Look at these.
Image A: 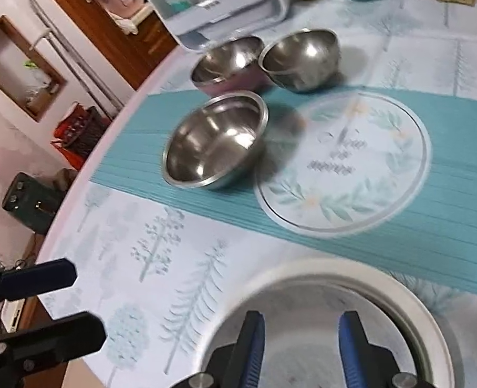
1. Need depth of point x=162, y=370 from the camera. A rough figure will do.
30 cm
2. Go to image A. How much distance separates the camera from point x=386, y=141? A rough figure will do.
32 cm
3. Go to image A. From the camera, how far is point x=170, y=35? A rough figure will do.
155 cm
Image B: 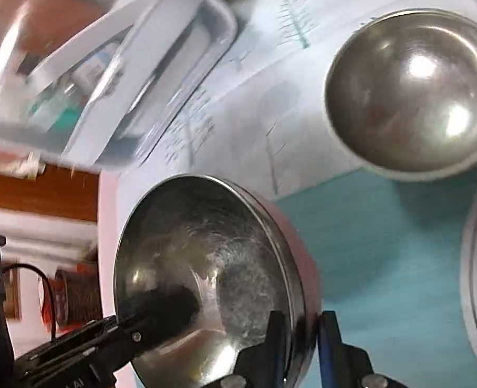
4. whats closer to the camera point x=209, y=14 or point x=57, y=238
point x=209, y=14
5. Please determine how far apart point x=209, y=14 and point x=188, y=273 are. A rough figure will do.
27 cm
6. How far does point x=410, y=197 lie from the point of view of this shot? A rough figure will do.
19 cm
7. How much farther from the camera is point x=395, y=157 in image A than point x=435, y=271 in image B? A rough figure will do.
14 cm
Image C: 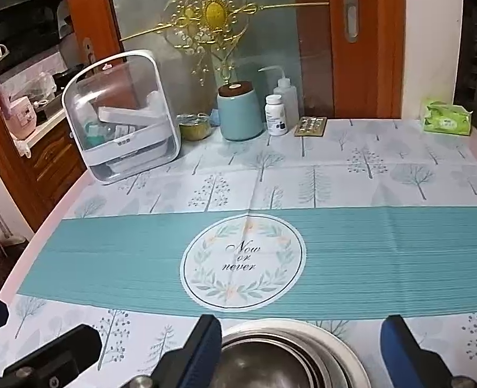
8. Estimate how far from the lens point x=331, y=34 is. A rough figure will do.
74 cm
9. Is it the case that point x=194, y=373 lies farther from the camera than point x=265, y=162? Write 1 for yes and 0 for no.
0
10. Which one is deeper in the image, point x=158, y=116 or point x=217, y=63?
point x=217, y=63
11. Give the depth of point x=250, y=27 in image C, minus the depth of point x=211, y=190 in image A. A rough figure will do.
38 cm
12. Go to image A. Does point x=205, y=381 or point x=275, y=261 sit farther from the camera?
point x=275, y=261
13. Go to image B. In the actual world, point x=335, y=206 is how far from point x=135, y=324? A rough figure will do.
15 cm
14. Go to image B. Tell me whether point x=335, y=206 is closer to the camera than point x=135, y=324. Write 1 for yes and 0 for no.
0
